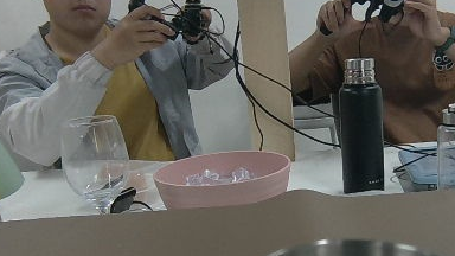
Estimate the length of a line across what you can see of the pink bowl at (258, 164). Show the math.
Physical size ≈ 18.0 cm
Opposite edges: (156, 184), (289, 173)
Size in pixels = √((289 − 156)² + (184 − 173)²) = 133 px
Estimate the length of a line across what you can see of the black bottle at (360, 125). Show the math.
Physical size ≈ 6.8 cm
Opposite edges: (340, 125), (381, 125)
Size in pixels = 381 − 340 = 41 px
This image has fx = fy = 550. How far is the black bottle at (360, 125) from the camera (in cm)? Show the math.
Distance from the camera = focal length × physical size ÷ size in pixels = 550 × 6.8 ÷ 41 = 91.2 cm
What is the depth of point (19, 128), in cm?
112.6
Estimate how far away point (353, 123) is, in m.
0.89
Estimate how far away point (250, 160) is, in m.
0.87
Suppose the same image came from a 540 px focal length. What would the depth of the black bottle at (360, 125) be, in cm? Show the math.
Distance from the camera = focal length × physical size ÷ size in pixels = 540 × 6.8 ÷ 41 = 89.6 cm
